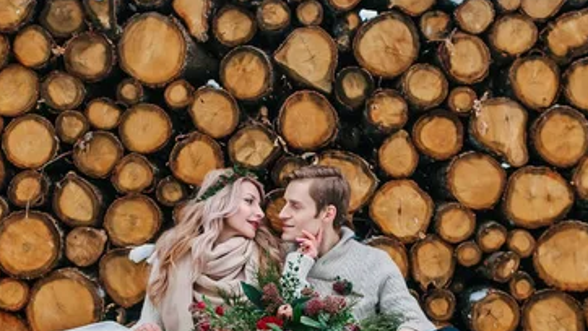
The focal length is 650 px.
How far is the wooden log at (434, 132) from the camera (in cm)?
298.6
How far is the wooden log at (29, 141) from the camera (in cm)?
291.0
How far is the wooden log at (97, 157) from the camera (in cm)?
293.2
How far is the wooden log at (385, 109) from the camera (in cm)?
294.5
